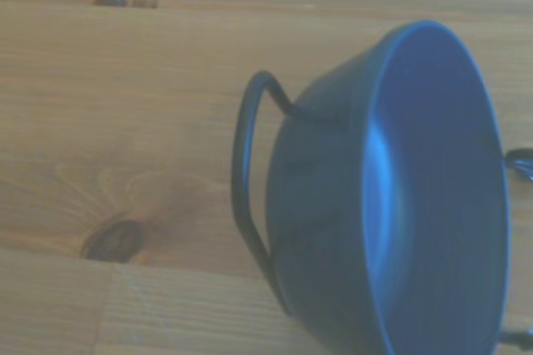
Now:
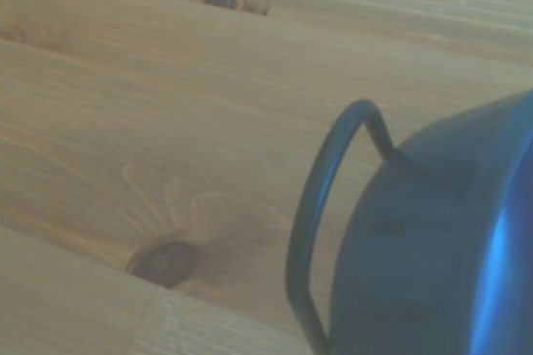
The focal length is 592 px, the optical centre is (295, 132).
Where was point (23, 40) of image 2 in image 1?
out of view
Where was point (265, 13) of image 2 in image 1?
[154, 6]
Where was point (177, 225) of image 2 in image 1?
[118, 208]
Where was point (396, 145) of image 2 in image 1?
[293, 101]
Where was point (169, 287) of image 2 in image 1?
[123, 262]
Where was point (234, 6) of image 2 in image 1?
[124, 4]
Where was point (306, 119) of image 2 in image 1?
[213, 94]
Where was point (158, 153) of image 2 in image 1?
[85, 150]
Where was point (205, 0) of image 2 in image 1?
[95, 2]
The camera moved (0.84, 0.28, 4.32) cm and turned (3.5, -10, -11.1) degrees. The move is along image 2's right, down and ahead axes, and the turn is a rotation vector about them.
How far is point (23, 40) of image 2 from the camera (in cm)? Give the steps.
In image 1: out of view, so can't triangulate
Estimated depth ≈ 32.0 cm
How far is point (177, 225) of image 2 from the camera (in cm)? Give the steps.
In image 1: (118, 208)
Lens distortion: small
Corrected for the turn = (118, 208) rotated by (-3.5, 10, 11.1) degrees = (210, 217)
Shift in x = 210 - 177 = 33 px
Pixels from centre = 210 - 295 = -85 px
Depth = (focal length * move right - pixels from centre * move ahead) / shift = (592 * 0.84 - (-85) * 4.32) / 33 = (497.28 - (-367.2)) / 33 = 864.48 / 33 = 26.2 cm
